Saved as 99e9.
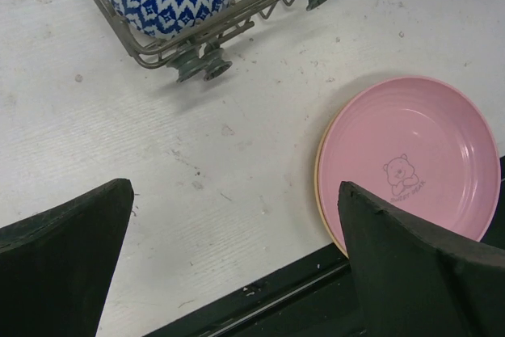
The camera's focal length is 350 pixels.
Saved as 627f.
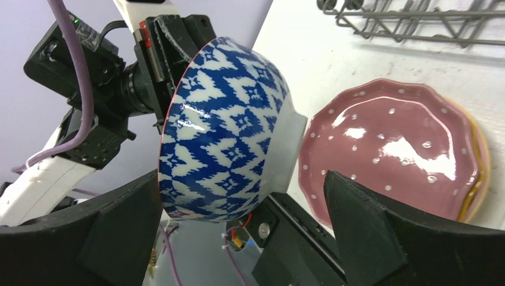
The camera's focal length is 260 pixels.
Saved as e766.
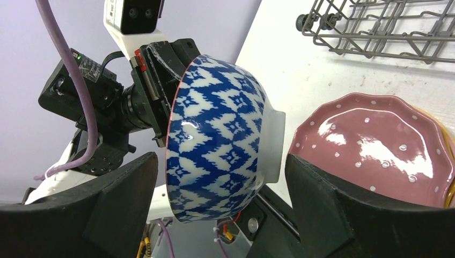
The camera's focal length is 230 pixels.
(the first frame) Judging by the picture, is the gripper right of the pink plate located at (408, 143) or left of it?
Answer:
left
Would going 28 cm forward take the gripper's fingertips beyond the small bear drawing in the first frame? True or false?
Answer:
true
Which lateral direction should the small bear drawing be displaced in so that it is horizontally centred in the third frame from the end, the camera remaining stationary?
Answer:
left
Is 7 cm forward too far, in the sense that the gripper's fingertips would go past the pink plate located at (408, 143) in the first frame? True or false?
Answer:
false
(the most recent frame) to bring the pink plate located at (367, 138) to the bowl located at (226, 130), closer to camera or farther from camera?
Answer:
closer
